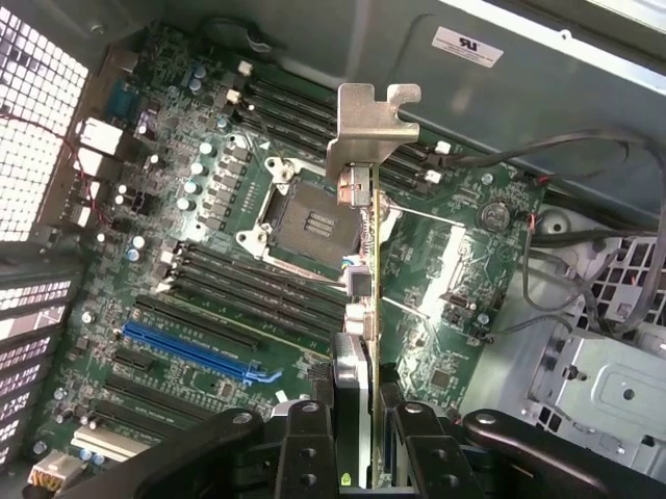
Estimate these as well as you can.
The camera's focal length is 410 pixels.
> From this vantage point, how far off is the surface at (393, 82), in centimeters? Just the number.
24.5
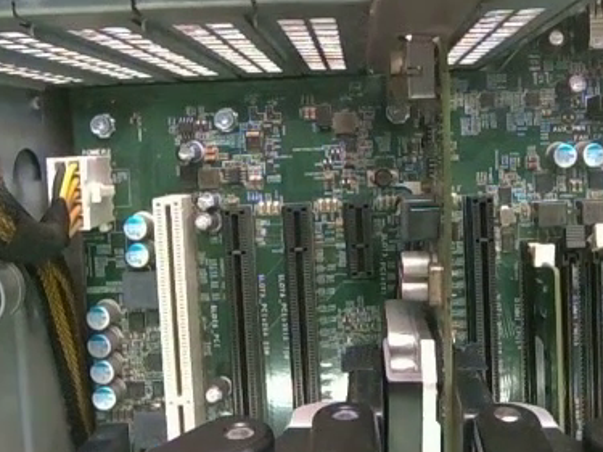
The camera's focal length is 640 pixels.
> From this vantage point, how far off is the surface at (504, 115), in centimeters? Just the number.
20.9
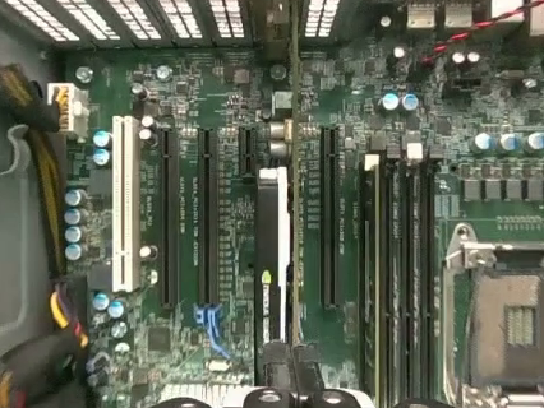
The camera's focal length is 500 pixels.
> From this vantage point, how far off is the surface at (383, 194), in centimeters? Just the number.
25.0
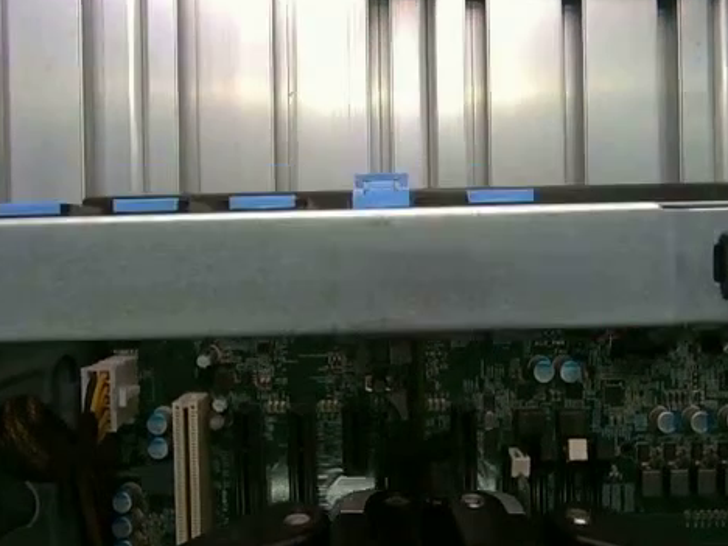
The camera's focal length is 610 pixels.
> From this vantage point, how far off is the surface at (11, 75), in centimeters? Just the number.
25.3
